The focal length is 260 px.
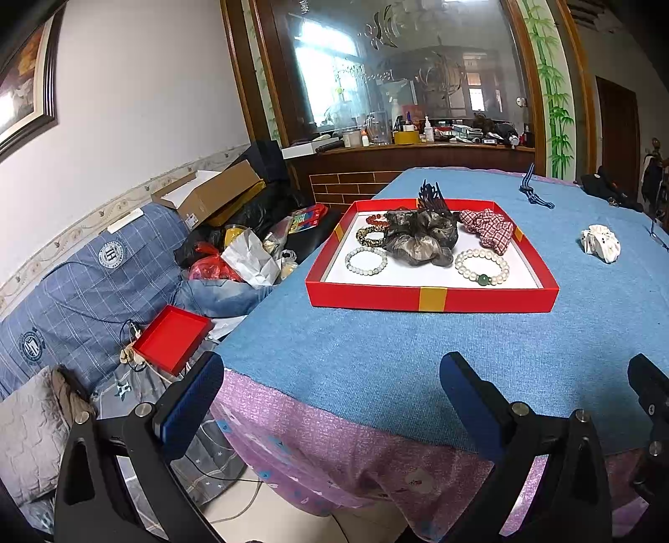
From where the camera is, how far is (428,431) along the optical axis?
138 mm

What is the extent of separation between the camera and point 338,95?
44.32 inches

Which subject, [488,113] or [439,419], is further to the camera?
[488,113]

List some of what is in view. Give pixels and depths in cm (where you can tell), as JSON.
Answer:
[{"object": "white dotted scrunchie", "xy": [601, 247]}, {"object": "red tray", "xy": [368, 295], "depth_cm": 24.4}, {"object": "dark scrunchie", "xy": [420, 244], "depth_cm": 28.6}, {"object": "red lid", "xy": [172, 338], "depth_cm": 74.8}]

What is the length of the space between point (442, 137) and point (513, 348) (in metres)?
1.007

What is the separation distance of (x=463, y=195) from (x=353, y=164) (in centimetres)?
69.4

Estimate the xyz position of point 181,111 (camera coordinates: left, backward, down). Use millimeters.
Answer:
(908, -1095, -1010)

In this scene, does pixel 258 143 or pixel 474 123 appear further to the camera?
pixel 258 143

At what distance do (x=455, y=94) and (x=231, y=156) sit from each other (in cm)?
139.3

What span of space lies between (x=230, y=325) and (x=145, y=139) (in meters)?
1.161

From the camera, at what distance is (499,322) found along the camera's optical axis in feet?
0.670

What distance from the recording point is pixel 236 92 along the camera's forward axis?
4.426ft

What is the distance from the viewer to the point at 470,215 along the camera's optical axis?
316mm

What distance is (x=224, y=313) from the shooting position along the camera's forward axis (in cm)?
83.5

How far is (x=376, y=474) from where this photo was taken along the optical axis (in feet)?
0.415

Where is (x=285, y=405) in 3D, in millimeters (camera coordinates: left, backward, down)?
(36, -177, 96)

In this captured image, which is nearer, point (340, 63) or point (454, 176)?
point (454, 176)

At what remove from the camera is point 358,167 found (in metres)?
1.083
